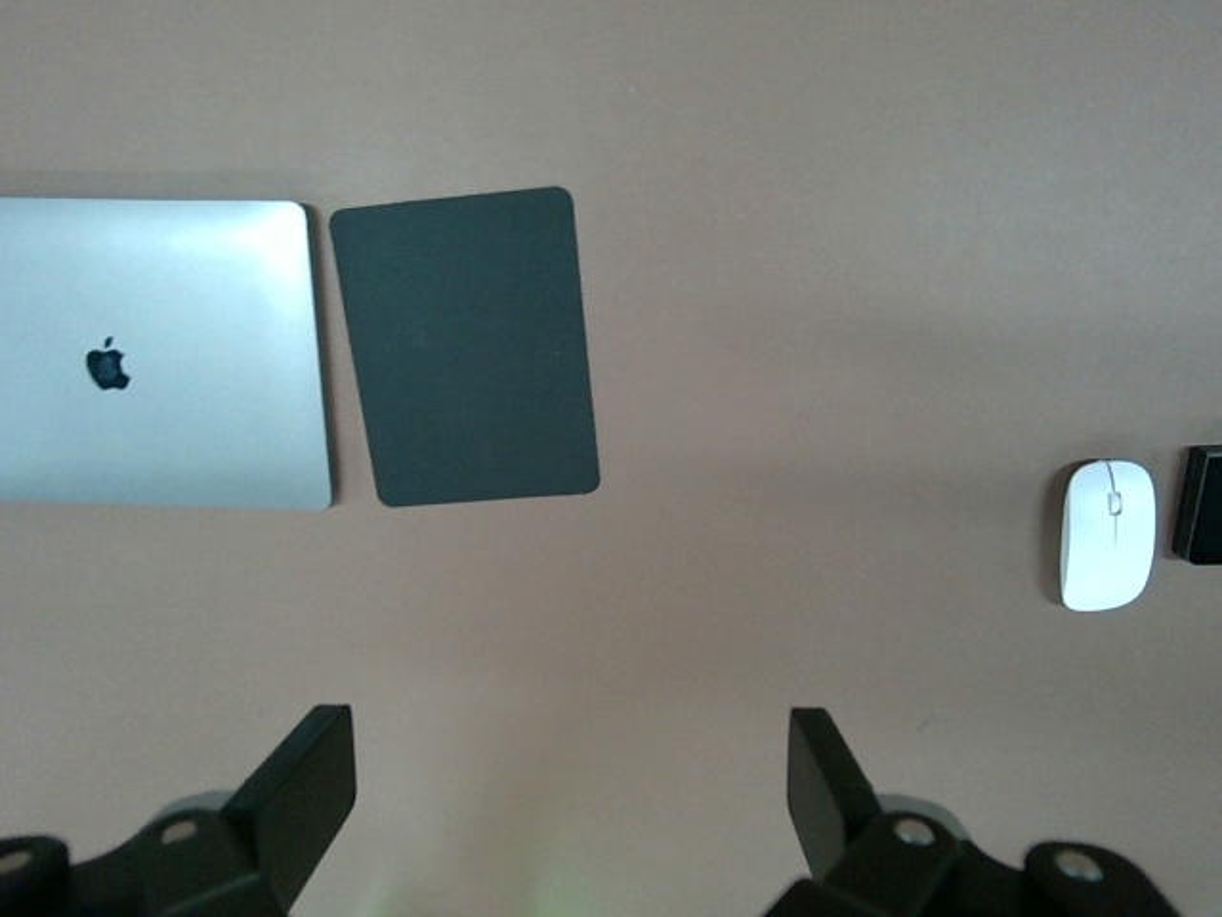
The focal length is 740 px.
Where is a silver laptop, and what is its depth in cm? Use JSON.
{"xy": [159, 323], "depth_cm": 50.5}
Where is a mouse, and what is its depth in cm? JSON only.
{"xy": [1110, 526], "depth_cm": 50.3}
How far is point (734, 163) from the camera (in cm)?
47.2
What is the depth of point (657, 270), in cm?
49.1
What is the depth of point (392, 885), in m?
0.637
